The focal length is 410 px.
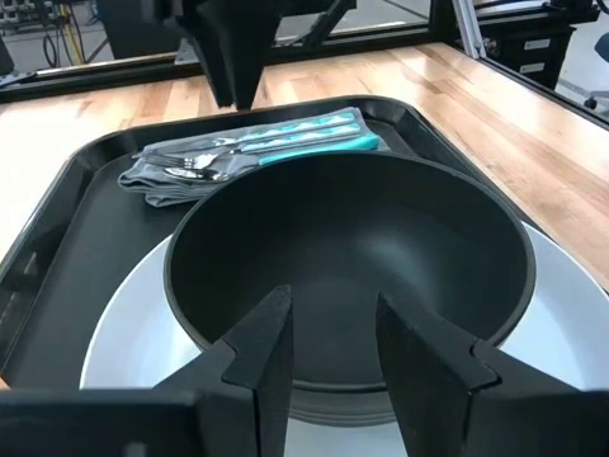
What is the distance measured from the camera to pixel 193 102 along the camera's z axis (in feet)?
1.830

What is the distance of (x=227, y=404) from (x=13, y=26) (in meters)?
4.577

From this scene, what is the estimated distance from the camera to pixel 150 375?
0.199m

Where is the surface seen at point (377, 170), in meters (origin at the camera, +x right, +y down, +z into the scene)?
(0.040, -0.032, 0.230)

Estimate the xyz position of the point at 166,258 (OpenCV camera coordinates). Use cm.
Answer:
(-5.6, 1.2, 16.6)

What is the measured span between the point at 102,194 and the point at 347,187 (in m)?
0.264

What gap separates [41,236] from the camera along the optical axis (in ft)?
1.083

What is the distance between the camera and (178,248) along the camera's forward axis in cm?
17.6

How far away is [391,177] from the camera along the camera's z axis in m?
0.226

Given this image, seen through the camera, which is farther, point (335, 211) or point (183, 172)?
point (183, 172)

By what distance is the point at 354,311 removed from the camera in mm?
226

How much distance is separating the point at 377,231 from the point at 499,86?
371 mm

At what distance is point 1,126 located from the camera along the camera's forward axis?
549mm

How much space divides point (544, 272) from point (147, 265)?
0.729ft

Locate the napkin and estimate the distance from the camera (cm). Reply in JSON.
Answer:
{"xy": [149, 180], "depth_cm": 34.7}

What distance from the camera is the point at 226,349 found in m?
0.070

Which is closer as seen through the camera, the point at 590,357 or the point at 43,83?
the point at 590,357

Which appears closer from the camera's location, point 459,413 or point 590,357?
point 459,413
